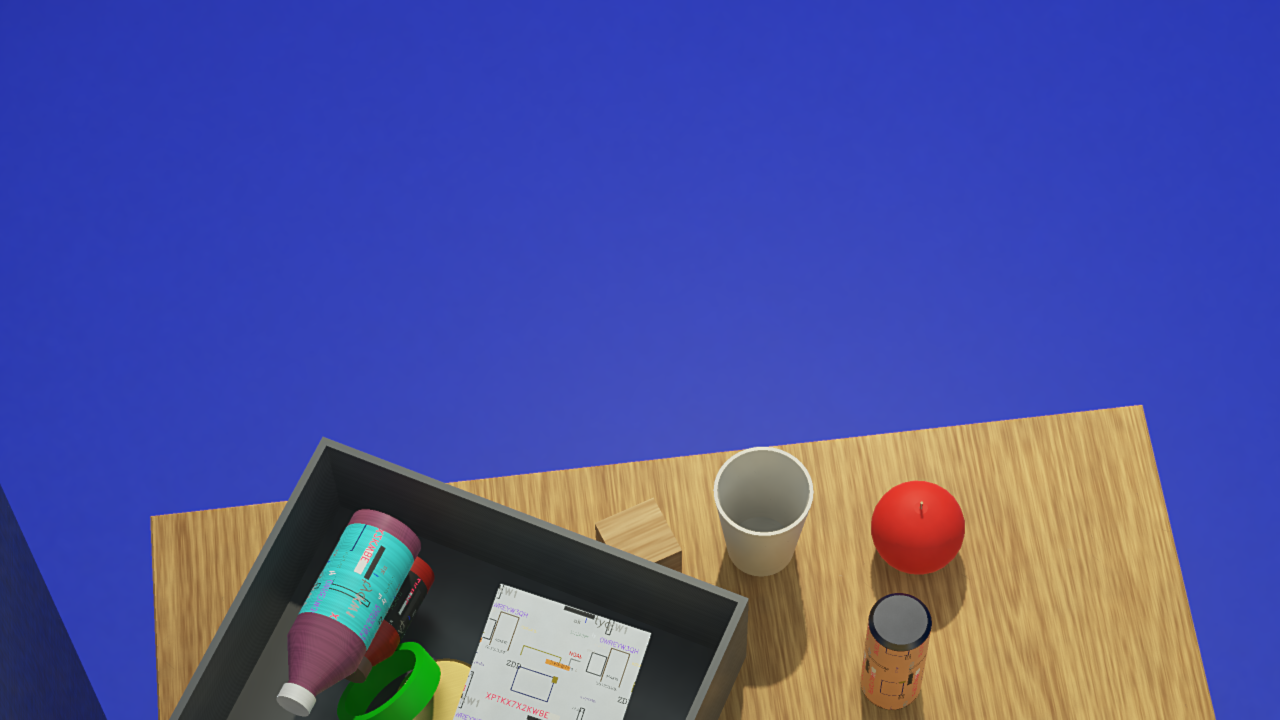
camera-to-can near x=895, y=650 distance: 2.40 metres
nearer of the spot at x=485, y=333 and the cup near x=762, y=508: the cup near x=762, y=508
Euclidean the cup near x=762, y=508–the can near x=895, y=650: 0.24 metres
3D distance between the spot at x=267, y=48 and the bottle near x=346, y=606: 1.65 metres
